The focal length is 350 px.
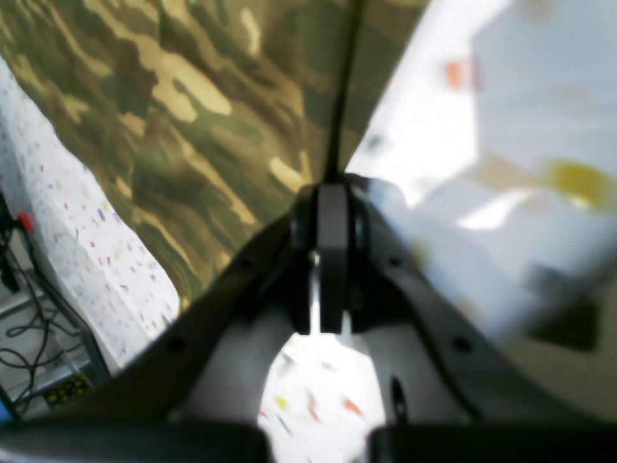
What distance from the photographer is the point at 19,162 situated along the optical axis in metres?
0.476

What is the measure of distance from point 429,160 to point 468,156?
1.1cm

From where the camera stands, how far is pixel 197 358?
62 mm

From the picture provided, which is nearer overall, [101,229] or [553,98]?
[553,98]

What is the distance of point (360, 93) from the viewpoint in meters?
0.098

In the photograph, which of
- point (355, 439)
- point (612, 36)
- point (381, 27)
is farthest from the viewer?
point (355, 439)

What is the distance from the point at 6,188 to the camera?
25.70 inches

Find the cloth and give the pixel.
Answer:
(180, 116)

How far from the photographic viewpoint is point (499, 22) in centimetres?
7.1

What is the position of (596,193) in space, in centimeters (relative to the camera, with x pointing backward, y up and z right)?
(-7.0, 0.8, 6.1)

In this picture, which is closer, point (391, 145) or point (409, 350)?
point (409, 350)

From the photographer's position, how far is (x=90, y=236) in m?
0.369

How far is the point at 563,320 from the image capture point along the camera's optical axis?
0.085m

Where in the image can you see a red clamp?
(26, 221)

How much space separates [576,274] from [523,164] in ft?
0.096

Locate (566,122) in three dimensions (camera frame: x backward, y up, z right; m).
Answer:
(-0.069, 0.023, 0.054)

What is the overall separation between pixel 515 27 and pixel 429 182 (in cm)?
4.0

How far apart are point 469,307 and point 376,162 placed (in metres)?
0.052

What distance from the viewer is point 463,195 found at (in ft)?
0.298
